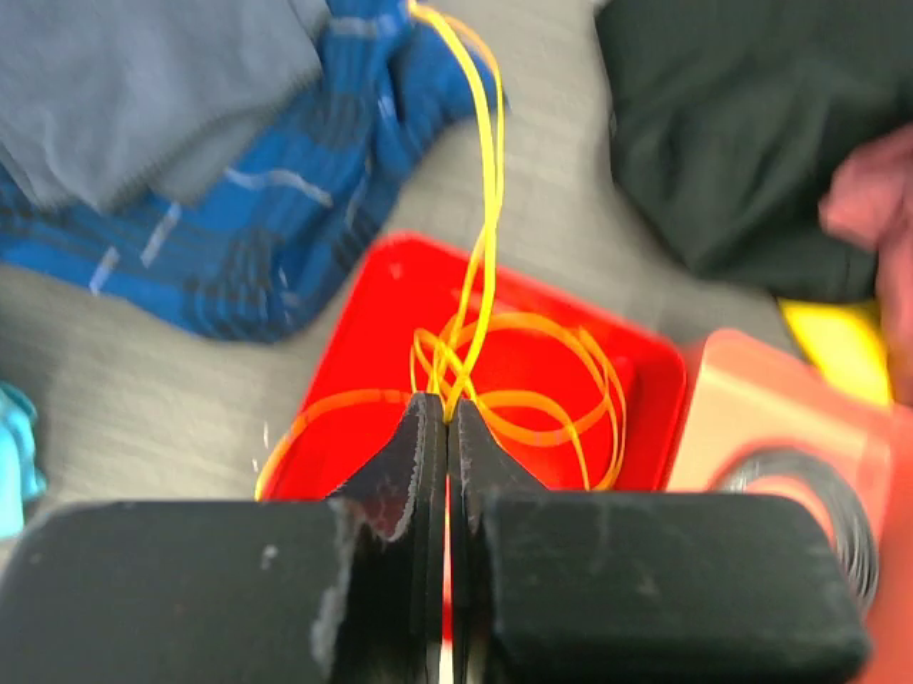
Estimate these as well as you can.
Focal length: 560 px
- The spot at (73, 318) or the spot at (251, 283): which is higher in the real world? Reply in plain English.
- It's the spot at (251, 283).
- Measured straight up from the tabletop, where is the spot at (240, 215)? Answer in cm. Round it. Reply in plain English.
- Its height is 4 centimetres.
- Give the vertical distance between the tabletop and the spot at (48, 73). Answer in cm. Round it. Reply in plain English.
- Its height is 6 centimetres.
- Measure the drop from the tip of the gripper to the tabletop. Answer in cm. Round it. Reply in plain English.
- The drop is 19 centimetres.
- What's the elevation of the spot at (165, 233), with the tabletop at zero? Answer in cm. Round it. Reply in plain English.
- Its height is 4 centimetres.
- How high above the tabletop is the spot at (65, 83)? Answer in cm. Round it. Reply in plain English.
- Its height is 6 centimetres.
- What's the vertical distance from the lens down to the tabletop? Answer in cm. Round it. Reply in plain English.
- The camera is at 34 centimetres.
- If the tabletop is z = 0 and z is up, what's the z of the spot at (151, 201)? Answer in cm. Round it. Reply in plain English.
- It's 4 centimetres up.
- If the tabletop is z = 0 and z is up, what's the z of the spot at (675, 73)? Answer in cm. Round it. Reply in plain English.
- Its height is 5 centimetres.
